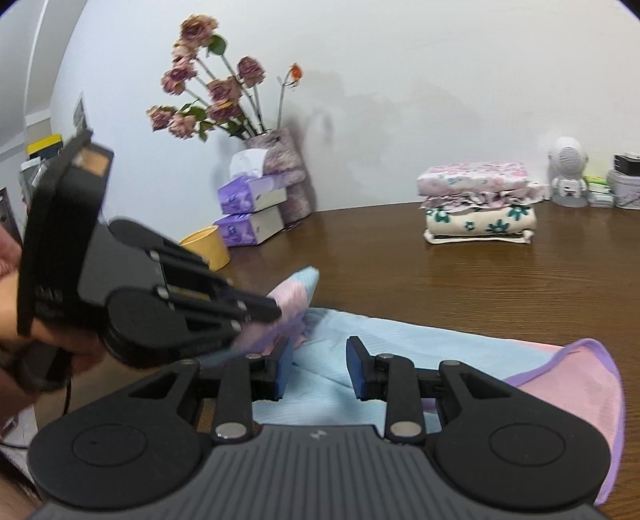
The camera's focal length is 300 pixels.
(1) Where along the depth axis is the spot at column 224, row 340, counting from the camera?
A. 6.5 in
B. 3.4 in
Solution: A
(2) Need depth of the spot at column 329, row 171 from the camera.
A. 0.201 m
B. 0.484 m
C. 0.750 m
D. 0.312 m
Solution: C
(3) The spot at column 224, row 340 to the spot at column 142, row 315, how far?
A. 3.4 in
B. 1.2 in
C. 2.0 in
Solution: C
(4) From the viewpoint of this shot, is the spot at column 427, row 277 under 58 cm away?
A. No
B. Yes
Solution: B
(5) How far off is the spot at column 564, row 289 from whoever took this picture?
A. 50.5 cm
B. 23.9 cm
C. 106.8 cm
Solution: B
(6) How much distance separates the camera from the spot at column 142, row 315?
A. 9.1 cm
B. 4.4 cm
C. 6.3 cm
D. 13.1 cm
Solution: D
